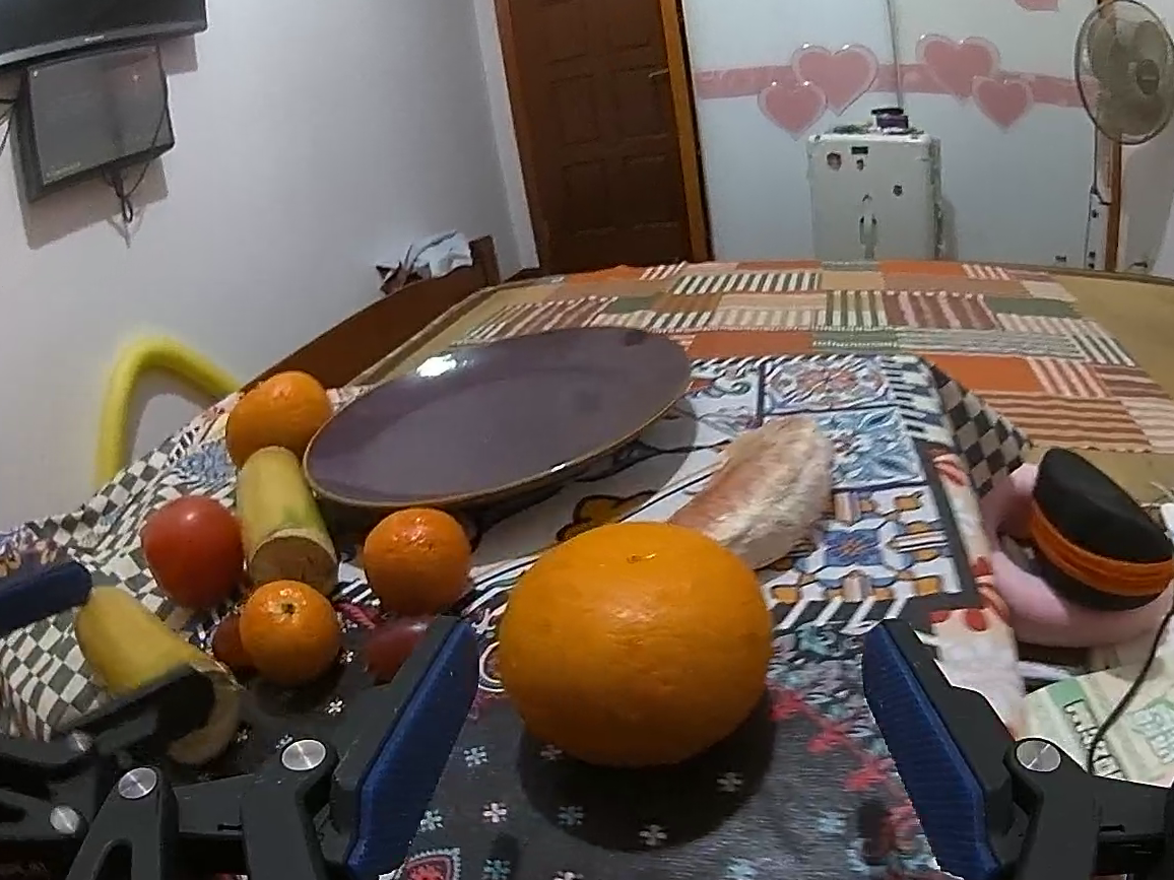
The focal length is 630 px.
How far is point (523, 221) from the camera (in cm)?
282.2
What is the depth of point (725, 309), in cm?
106.2
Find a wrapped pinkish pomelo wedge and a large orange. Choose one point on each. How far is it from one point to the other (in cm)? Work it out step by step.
Wrapped pinkish pomelo wedge: pixel (767, 500), depth ≈ 19.7 cm
Large orange: pixel (637, 658), depth ≈ 11.8 cm
Gap in the image plane ≈ 4.6 cm
Depth gap = 19.7 - 11.8 = 7.9 cm
Total distance = √(gap in the image plane² + depth gap²) = √(4.6² + 7.9²) = 9.1 cm
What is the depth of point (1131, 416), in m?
0.599
